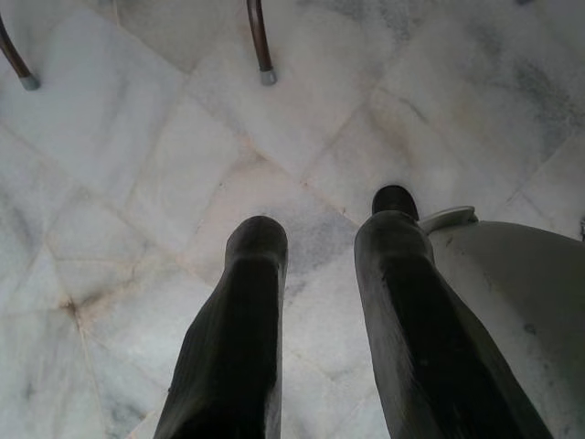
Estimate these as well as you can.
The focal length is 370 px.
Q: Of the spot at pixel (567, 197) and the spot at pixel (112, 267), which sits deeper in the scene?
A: the spot at pixel (112, 267)
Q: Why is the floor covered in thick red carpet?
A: The floor isn't carpeted; it's bare, pale marble-like stone.
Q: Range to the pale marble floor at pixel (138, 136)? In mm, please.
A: 627 millimeters
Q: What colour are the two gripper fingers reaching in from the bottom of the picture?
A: They are black.
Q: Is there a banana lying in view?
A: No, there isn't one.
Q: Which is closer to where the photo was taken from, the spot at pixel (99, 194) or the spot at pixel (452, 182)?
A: the spot at pixel (452, 182)
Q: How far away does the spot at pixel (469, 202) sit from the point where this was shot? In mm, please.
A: 563 millimeters
